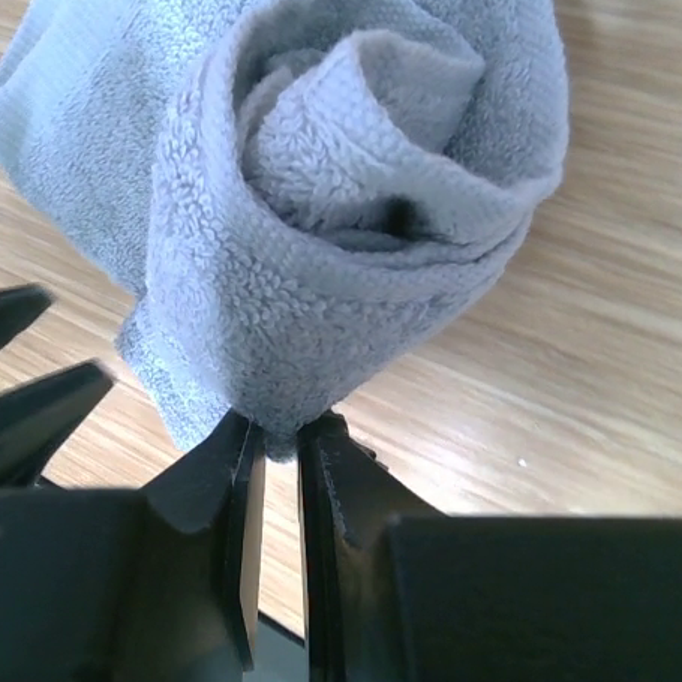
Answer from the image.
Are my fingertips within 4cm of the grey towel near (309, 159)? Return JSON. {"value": false}
